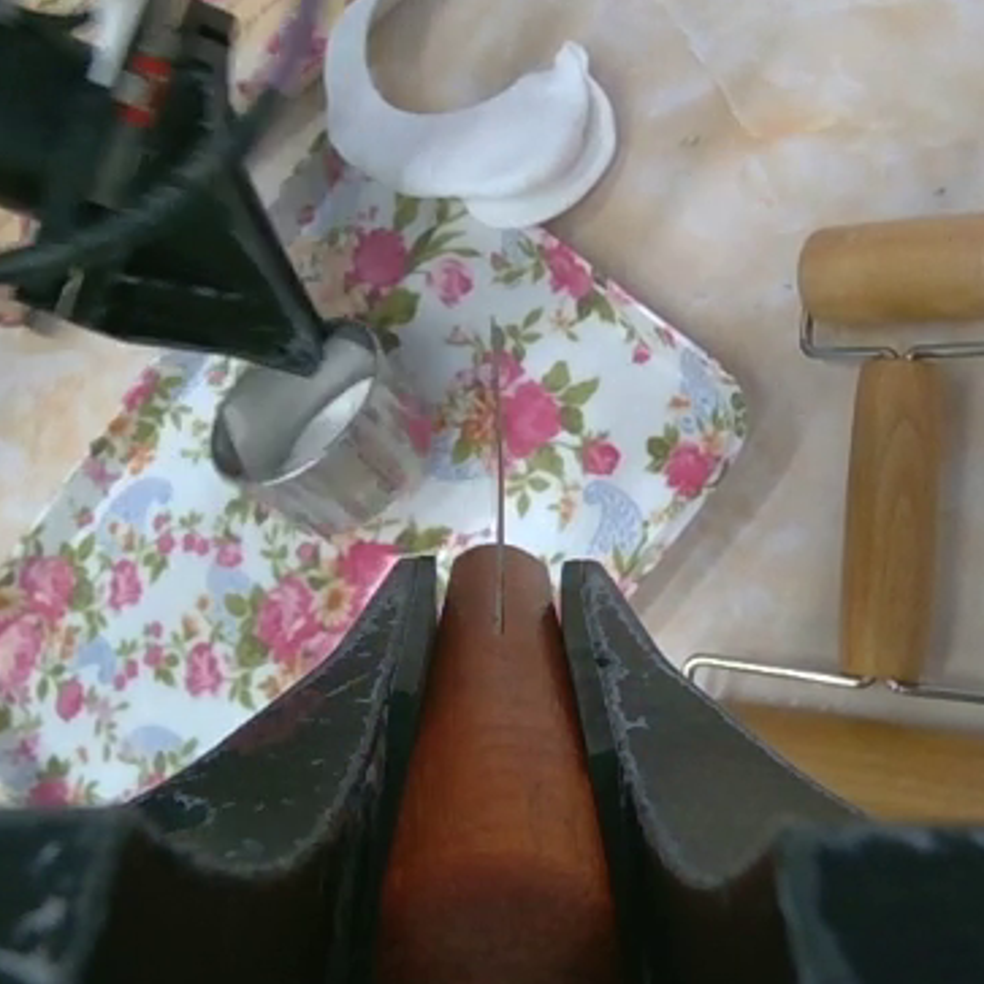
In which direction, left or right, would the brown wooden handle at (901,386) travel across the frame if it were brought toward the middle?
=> left
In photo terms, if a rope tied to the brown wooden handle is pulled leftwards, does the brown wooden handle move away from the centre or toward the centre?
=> toward the centre
